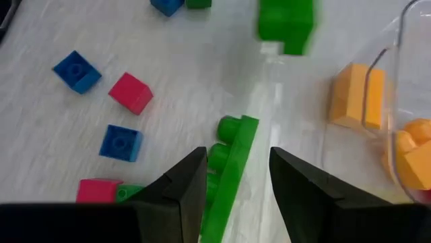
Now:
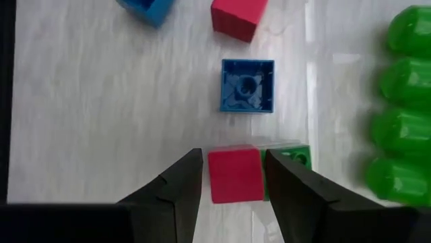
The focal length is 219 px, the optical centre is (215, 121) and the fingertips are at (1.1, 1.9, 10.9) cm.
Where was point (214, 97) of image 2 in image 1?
[100, 145]
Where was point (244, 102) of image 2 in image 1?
[115, 152]
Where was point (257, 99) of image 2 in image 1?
[123, 152]
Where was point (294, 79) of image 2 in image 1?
[159, 142]
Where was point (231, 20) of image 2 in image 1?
[120, 102]
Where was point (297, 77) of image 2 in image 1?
[160, 142]
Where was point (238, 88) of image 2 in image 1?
[113, 143]
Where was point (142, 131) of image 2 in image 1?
[53, 159]
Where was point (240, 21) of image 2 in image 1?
[124, 104]
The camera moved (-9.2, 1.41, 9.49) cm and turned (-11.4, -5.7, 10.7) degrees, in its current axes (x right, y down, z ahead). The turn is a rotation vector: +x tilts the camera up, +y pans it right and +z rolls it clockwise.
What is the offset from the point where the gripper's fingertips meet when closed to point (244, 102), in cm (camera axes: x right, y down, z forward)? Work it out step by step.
Match in image 1: (115, 152)
Lens distortion: small
With the camera's turn undone = (115, 152) rotated by (11.4, 5.7, -10.7) degrees = (145, 123)
Parallax in x = 145 - 244 = -99 px
Pixels from centre = 145 - 215 = -70 px
Depth = (focal length * move right - pixels from centre * move ahead) / parallax = (219 * (-9.2) - (-70) * 9.49) / (-99) = (-2014.8 - (-664.3)) / (-99) = -1350.5 / (-99) = 13.6 cm
Right of the camera = (x - centre x) * depth / focal length = (244 - 215) * 13.6 / 219 = 1.8 cm
Down from the camera = (y - centre y) * depth / focal length = (102 - 121) * 13.6 / 219 = -1.2 cm
From the fingertips = (right, down, depth) - fingertips = (1.8, -1.2, 13.6) - (1.1, 1.9, 10.9) = (0.7, -3.1, 2.7) cm
Between the fingers? no
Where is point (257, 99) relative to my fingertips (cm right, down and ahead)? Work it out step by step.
Match in image 1: (123, 152)
Lens distortion: small
With the camera's turn undone = (123, 152) rotated by (11.4, 5.7, -10.7) degrees = (152, 122)
Parallax in x = 152 - 257 = -105 px
Pixels from centre = 152 - 215 = -63 px
Depth = (focal length * move right - pixels from centre * move ahead) / parallax = (219 * (-9.2) - (-63) * 9.49) / (-105) = (-2014.8 - (-597.87)) / (-105) = -1416.93 / (-105) = 13.5 cm
Right of the camera = (x - centre x) * depth / focal length = (257 - 215) * 13.5 / 219 = 2.6 cm
Down from the camera = (y - centre y) * depth / focal length = (99 - 121) * 13.5 / 219 = -1.4 cm
From the fingertips = (right, down, depth) - fingertips = (2.6, -1.4, 13.5) - (1.1, 1.9, 10.9) = (1.5, -3.3, 2.6) cm
Between the fingers? no
